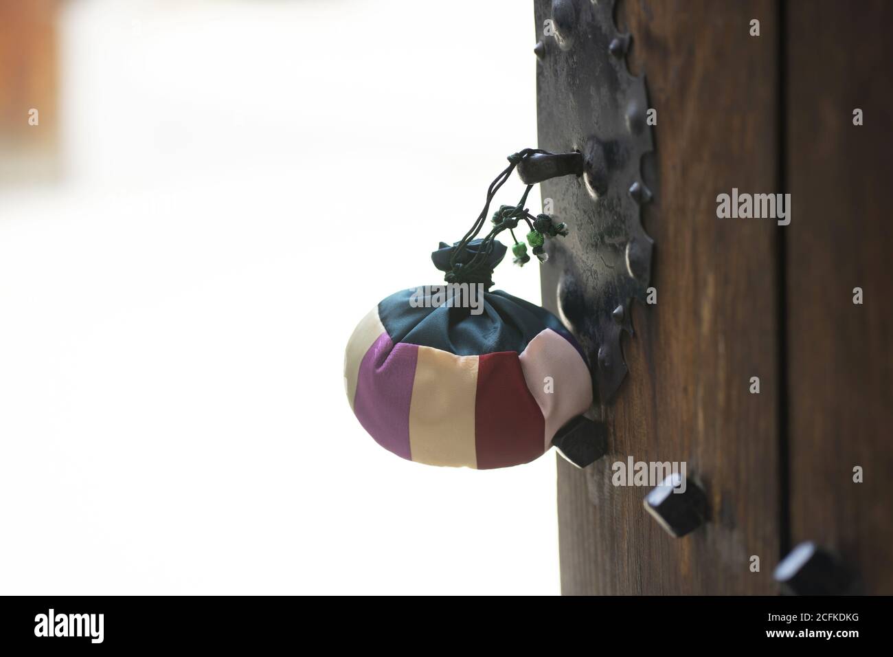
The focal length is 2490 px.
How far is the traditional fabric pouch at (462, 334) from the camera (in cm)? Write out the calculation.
Edges: (512, 154), (512, 466)
Actual span ≈ 14.3 cm
Span in the image = 466 - 154 = 312 px
Distance from the camera = focal length × actual span / span in the image = 2490 × 14.3 / 312 = 114.1 cm
